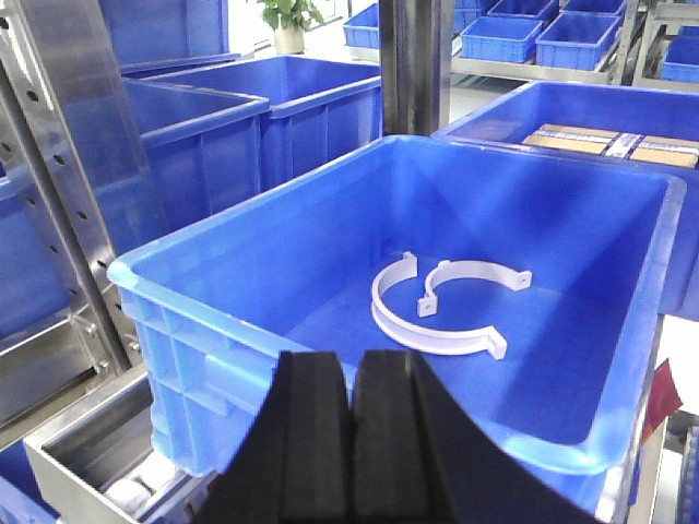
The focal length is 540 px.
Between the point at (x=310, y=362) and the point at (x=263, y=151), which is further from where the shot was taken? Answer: the point at (x=263, y=151)
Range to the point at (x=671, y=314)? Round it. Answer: 24 inches
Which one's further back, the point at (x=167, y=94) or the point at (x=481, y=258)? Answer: the point at (x=167, y=94)
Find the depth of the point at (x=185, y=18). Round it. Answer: 46 inches
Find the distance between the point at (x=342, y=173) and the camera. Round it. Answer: 22 inches
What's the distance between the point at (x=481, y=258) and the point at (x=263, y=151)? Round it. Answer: 14 inches
